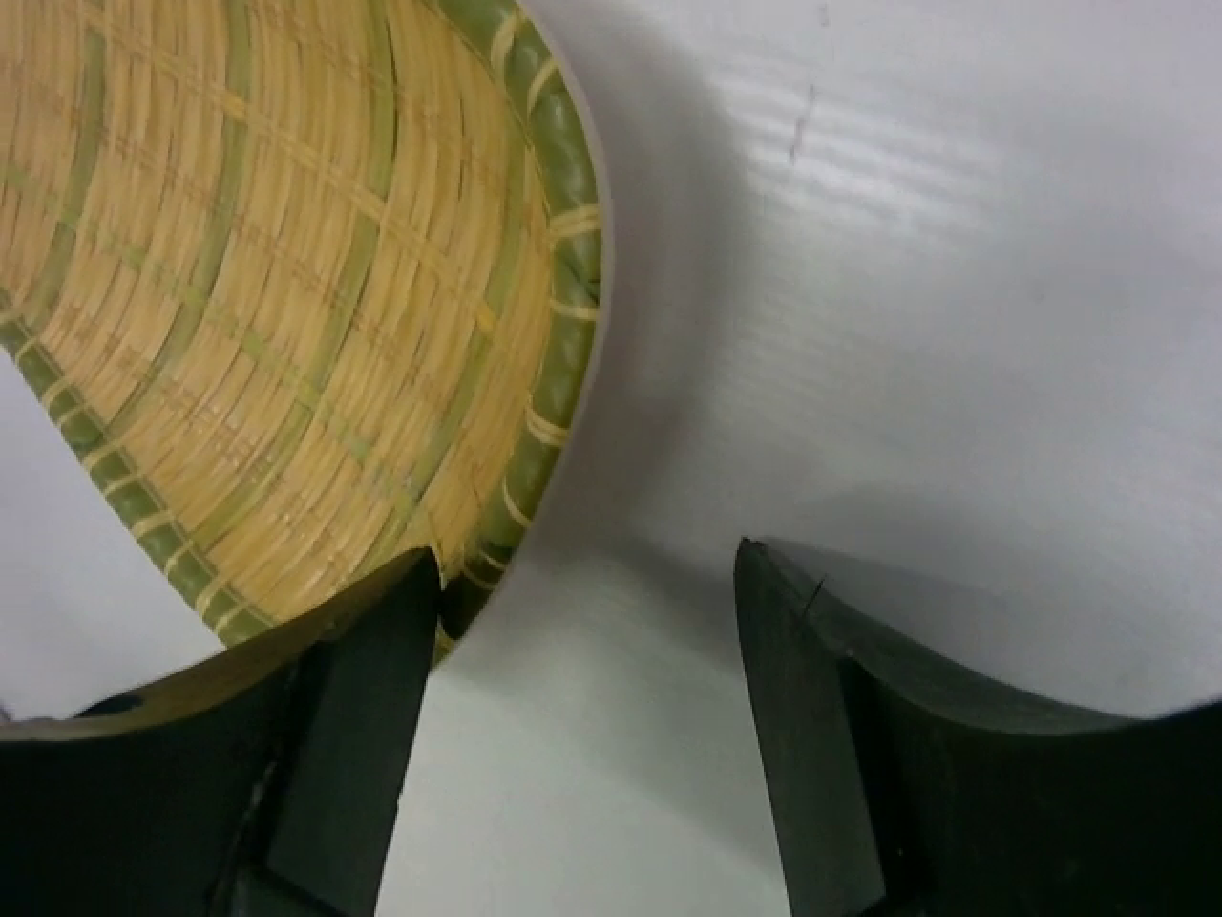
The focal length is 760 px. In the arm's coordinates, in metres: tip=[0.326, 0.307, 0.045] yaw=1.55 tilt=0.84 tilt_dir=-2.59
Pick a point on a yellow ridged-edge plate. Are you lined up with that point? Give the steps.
Yellow ridged-edge plate: pixel (287, 325)
Where the gripper would land if it went straight down: (632, 539)
Offset right in the picture ≈ -0.087 m
Offset up in the picture ≈ 0.046 m
Picture right, in the arm's axes = (cos(yaw), sin(yaw)) = (cos(1.55), sin(1.55)) = (0.021, 1.000)
Picture up, in the arm's axes = (-sin(yaw), cos(yaw)) = (-1.000, 0.021)
Move = offset right * picture right + offset up * picture up = -0.087 * (0.021, 1.000) + 0.046 * (-1.000, 0.021) = (-0.048, -0.086) m
Target = tip + move = (0.326, 0.307) + (-0.048, -0.086) = (0.278, 0.221) m
Distance to move = sqrt((-0.048)^2 + (-0.086)^2) = 0.098 m
Lined up (within 0.02 m)? 0.098 >= 0.02, so no
